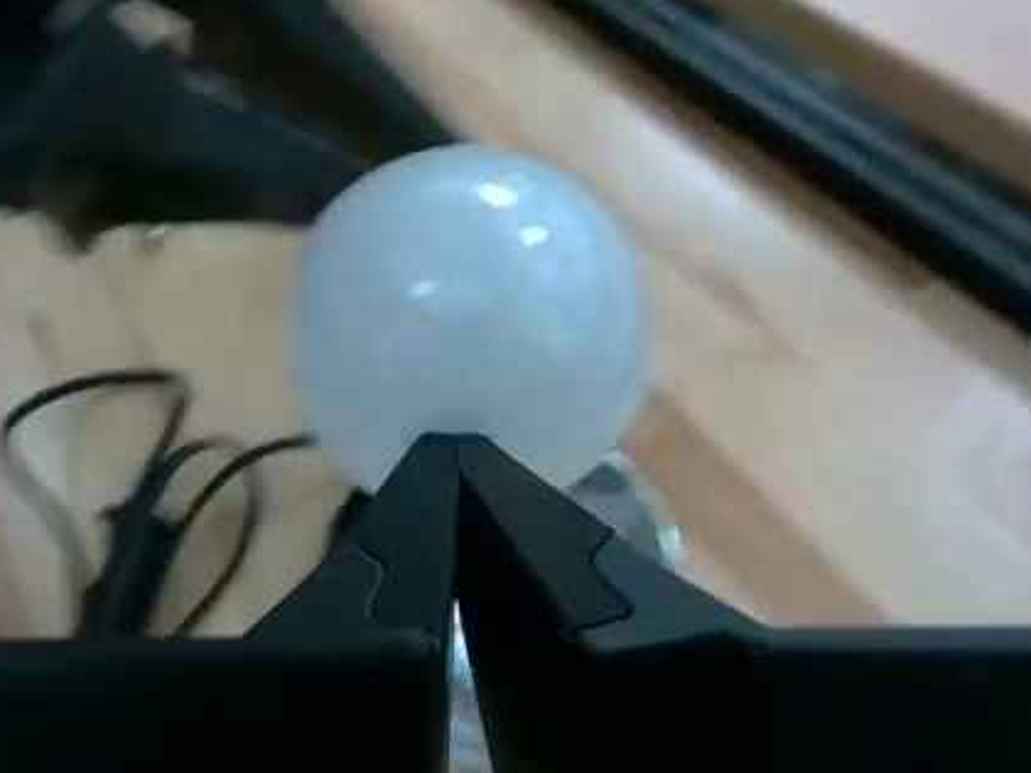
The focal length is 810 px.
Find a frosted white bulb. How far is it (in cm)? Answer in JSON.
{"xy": [467, 322], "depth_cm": 10.9}
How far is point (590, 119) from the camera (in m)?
0.331
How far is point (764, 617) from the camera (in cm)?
21.3
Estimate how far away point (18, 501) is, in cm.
26.6
